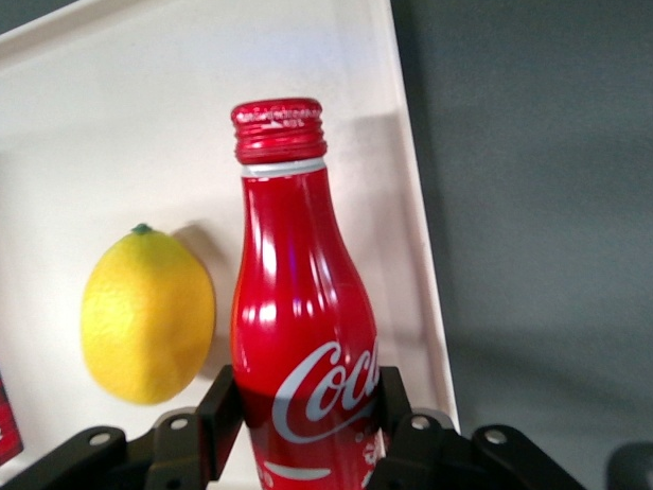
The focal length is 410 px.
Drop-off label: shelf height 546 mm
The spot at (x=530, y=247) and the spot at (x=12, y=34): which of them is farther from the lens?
the spot at (x=12, y=34)
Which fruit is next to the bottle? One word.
Lemon
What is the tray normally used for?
Holding or carrying things
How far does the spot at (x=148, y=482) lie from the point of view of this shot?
0.078 meters
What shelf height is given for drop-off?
546 mm
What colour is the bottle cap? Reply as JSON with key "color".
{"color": "red"}
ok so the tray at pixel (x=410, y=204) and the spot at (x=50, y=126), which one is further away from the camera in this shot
the spot at (x=50, y=126)
